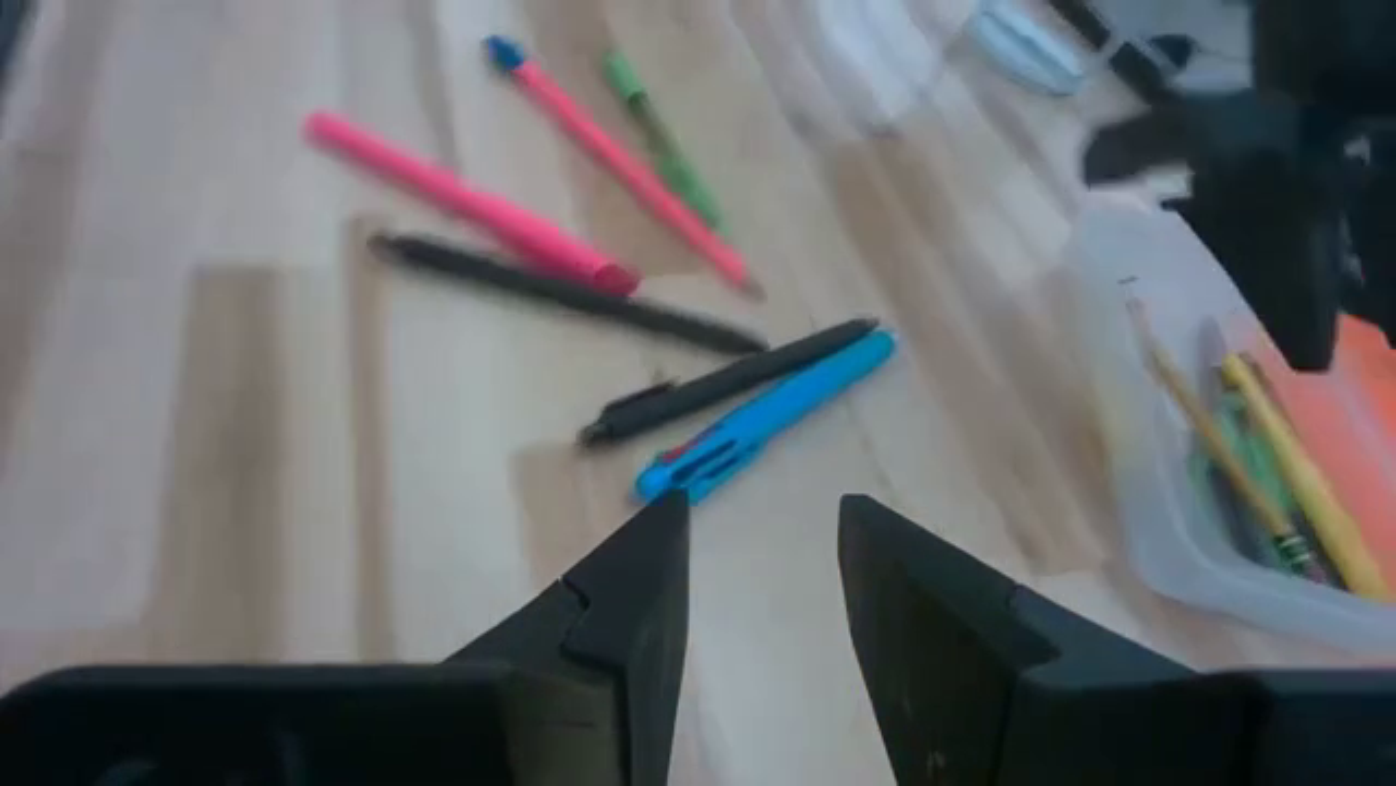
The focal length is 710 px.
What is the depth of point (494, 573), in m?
0.195
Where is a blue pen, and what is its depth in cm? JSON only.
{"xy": [690, 468], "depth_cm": 22.3}
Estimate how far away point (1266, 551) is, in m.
0.285
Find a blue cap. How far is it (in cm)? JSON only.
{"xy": [507, 55], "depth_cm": 32.5}
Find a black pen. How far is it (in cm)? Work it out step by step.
Position in the image: (419, 252)
Edge pixels: (374, 239), (767, 348)
Span in pixels = √((767 − 374)² + (348 − 239)²) = 408 px
Physical span ≈ 14.6 cm
Depth = focal length × physical span / span in pixels = 710 × 14.6 / 408 = 25.4 cm
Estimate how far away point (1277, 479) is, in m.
0.312
